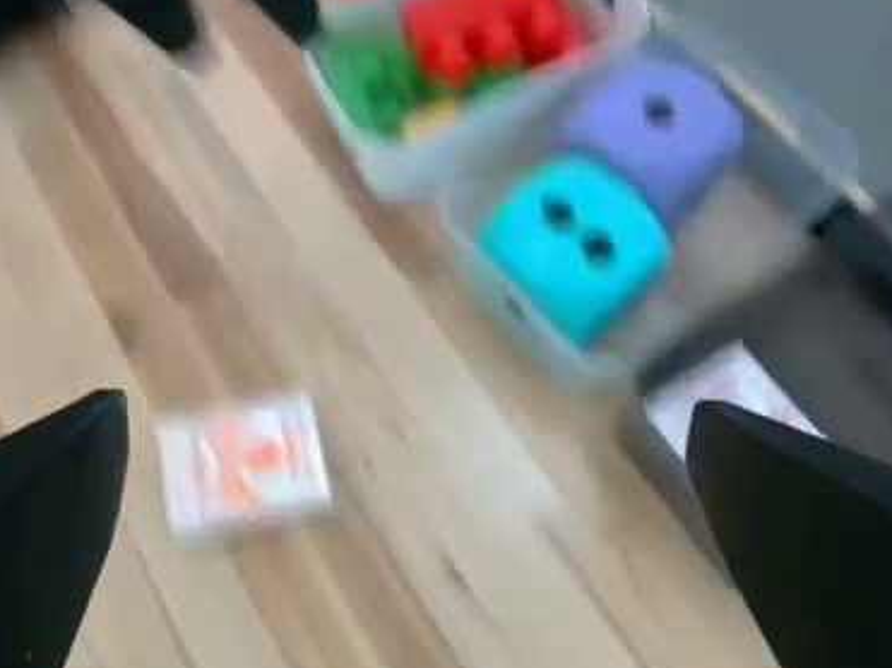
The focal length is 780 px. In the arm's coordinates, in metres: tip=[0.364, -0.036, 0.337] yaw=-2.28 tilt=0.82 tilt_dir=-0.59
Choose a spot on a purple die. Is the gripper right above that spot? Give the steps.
Purple die: pixel (657, 118)
Going straight down, the gripper lands at: (440, 612)
Offset right in the image: about 0.135 m
Offset up in the image: about 0.249 m
Image right, in the arm's axes = (cos(yaw), sin(yaw)) = (cos(-2.28), sin(-2.28)) = (-0.651, -0.759)
Image up, in the arm's axes = (-sin(yaw), cos(yaw)) = (0.759, -0.651)
Move = offset right * image right + offset up * image up = 0.135 * (-0.651, -0.759) + 0.249 * (0.759, -0.651) = (0.101, -0.265) m
Goal = tip + move = (0.364, -0.036) + (0.101, -0.265) = (0.465, -0.301) m
Length of the move = sqrt(0.101^2 + (-0.265)^2) = 0.284 m
Lined up (within 0.02 m)? 0.284 >= 0.02, so no
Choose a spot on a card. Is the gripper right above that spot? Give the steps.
Card: pixel (248, 457)
Going straight down, the gripper lands at: (440, 612)
Offset right in the image: about -0.104 m
Offset up in the image: about 0.081 m
Image right, in the arm's axes = (cos(yaw), sin(yaw)) = (cos(-2.28), sin(-2.28)) = (-0.651, -0.759)
Image up, in the arm's axes = (-sin(yaw), cos(yaw)) = (0.759, -0.651)
Move = offset right * image right + offset up * image up = -0.104 * (-0.651, -0.759) + 0.081 * (0.759, -0.651) = (0.129, 0.026) m
Goal = tip + move = (0.364, -0.036) + (0.129, 0.026) = (0.493, -0.010) m
Length of the move = sqrt(0.129^2 + 0.026^2) = 0.132 m
Lined up (within 0.02 m)? 0.132 >= 0.02, so no
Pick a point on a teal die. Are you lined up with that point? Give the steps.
Teal die: pixel (580, 251)
Going straight down, the gripper lands at: (440, 612)
Offset right in the image: about 0.081 m
Offset up in the image: about 0.167 m
Image right, in the arm's axes = (cos(yaw), sin(yaw)) = (cos(-2.28), sin(-2.28)) = (-0.651, -0.759)
Image up, in the arm's axes = (-sin(yaw), cos(yaw)) = (0.759, -0.651)
Move = offset right * image right + offset up * image up = 0.081 * (-0.651, -0.759) + 0.167 * (0.759, -0.651) = (0.074, -0.170) m
Goal = tip + move = (0.364, -0.036) + (0.074, -0.170) = (0.438, -0.206) m
Length of the move = sqrt(0.074^2 + (-0.170)^2) = 0.185 m
Lined up (within 0.02 m)? 0.185 >= 0.02, so no
